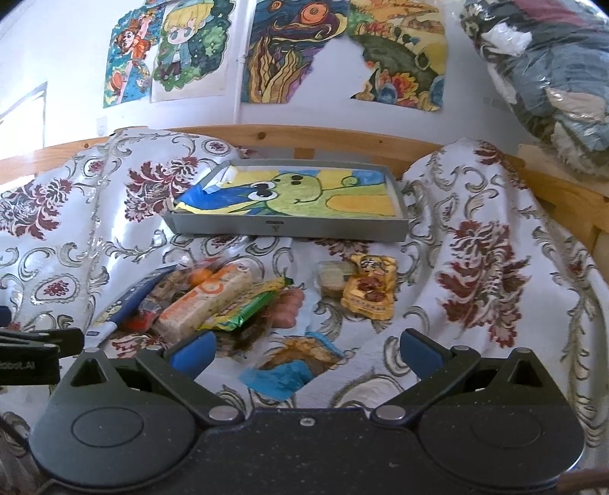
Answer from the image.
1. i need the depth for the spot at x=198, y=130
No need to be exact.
64 centimeters.
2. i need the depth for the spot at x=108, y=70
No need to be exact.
64 centimeters.
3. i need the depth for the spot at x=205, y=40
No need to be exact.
59 centimeters.
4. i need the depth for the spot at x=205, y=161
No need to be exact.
53 centimeters.
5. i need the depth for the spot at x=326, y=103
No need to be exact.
65 centimeters.
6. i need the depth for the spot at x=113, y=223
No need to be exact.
36 centimeters.
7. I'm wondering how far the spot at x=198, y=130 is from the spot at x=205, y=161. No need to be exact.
19 centimeters.
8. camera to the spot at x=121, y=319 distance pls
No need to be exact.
25 centimeters.
